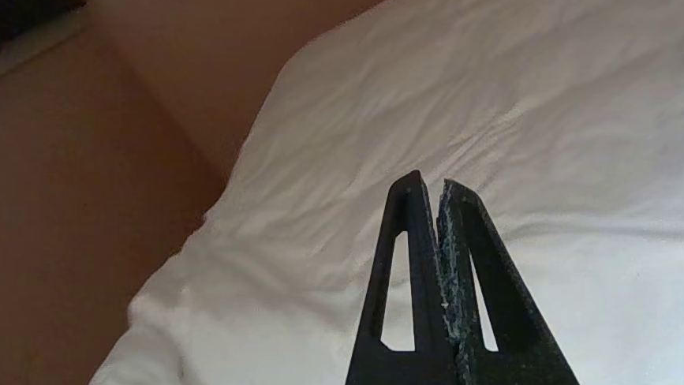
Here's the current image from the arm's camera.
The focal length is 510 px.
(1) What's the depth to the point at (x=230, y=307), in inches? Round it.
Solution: 28
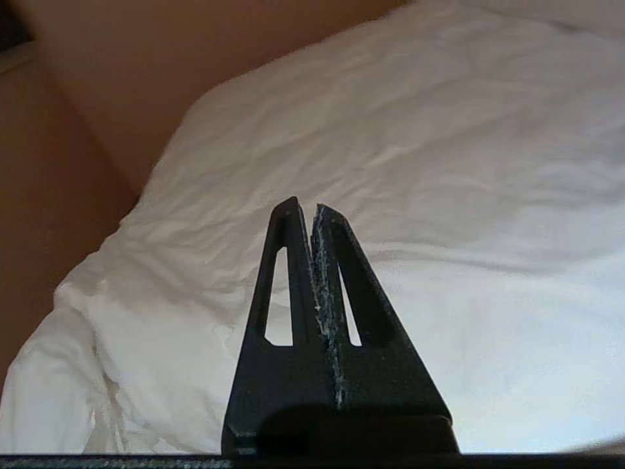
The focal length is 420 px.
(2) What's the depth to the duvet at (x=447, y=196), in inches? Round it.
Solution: 27
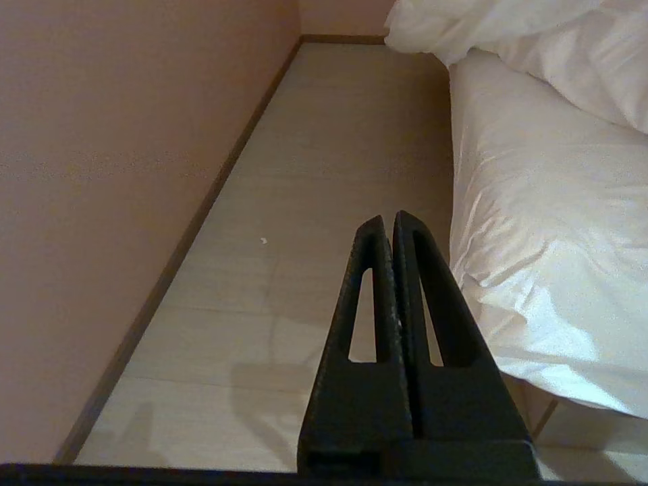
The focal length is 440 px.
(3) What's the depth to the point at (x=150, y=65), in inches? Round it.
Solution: 40
